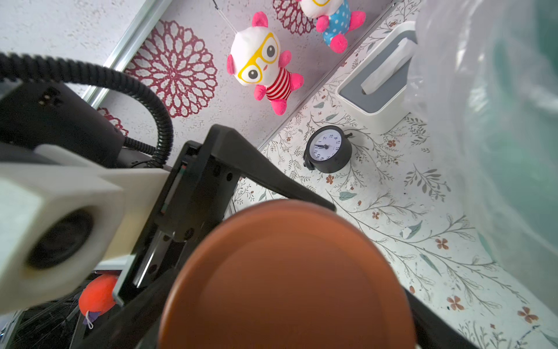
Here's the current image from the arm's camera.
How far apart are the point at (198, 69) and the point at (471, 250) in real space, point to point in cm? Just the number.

60.8

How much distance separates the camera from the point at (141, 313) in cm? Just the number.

6.9

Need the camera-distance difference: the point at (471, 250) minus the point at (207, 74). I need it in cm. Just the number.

-27.3

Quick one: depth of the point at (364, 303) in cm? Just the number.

6.4

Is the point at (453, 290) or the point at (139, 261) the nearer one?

point at (139, 261)

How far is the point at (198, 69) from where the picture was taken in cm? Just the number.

49.8

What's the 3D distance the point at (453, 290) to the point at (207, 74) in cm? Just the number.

60.7

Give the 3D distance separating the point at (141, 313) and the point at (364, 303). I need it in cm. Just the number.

7.7

